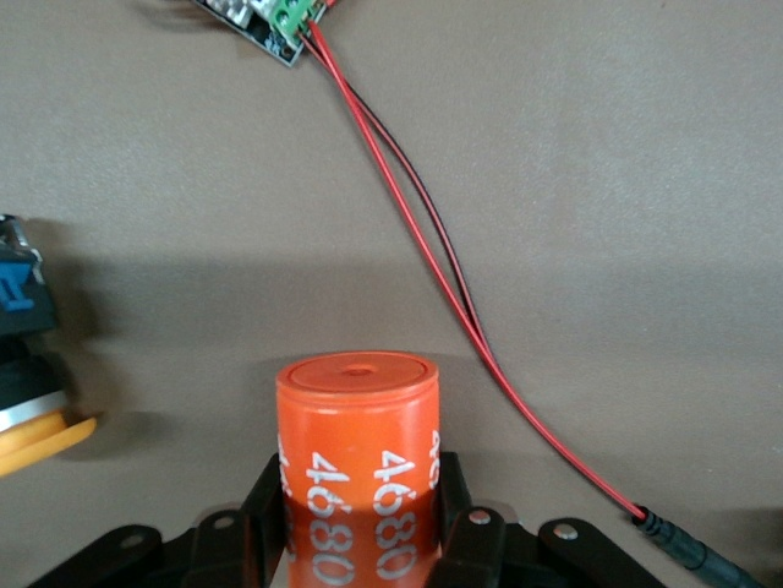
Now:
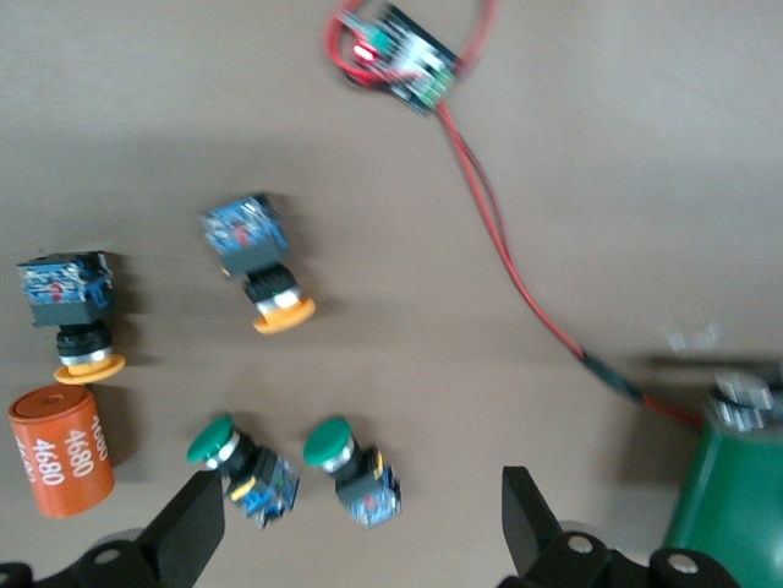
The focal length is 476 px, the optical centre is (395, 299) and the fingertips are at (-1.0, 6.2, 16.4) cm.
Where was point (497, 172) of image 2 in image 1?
[441, 184]
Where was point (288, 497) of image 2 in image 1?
out of view
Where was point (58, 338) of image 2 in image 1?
out of view
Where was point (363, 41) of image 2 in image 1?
out of view
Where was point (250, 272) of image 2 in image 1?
out of view
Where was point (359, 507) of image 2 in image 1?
out of view
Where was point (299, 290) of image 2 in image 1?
[63, 403]
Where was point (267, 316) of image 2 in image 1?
out of view
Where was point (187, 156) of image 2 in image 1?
out of view
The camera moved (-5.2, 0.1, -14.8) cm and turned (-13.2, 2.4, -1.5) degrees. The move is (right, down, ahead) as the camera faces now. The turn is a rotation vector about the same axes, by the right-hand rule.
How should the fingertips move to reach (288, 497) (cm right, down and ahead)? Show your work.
Match in image 1: out of view, so can't triangulate
Estimated depth ~ 33.9 cm
Right of the camera ~ -7.7 cm
Down from the camera ~ 14.3 cm
From the fingertips = (right, down, depth) - fingertips = (-7.7, 14.3, 33.9) - (-1.0, 6.2, 16.4) = (-6.7, 8.1, 17.5) cm
Is that point where the fingertips would close? no
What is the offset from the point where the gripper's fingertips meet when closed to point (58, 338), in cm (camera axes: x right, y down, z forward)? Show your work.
Match in image 1: out of view, so can't triangulate
Estimated depth ~ 29.2 cm
Right of the camera ~ -21.0 cm
Down from the camera ~ 2.4 cm
From the fingertips = (right, down, depth) - fingertips = (-21.0, 2.4, 29.2) - (-1.0, 6.2, 16.4) = (-20.0, -3.8, 12.8) cm
Is that point where the fingertips would close? no
